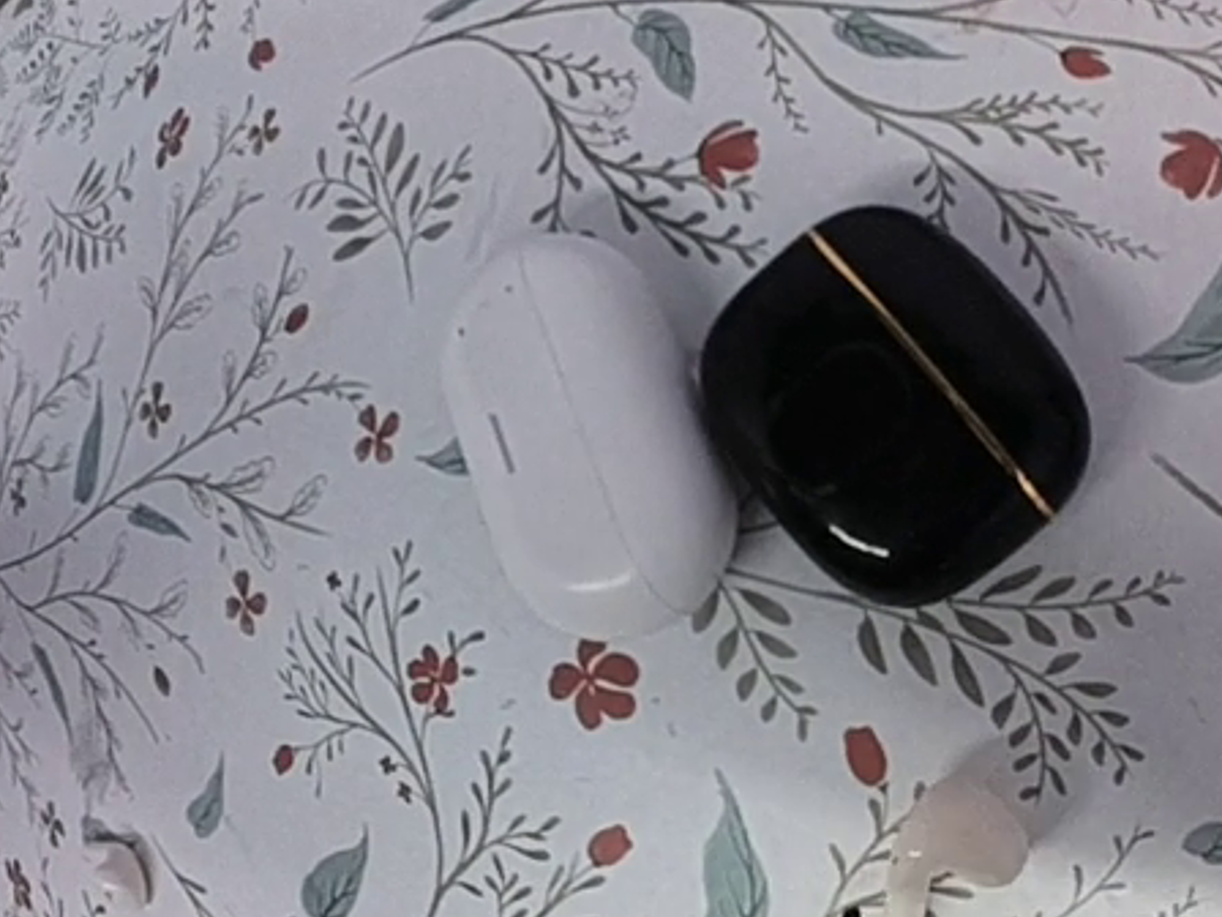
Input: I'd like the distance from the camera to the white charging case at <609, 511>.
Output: Its depth is about 13.0 cm.
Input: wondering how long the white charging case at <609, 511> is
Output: close to 6.3 cm
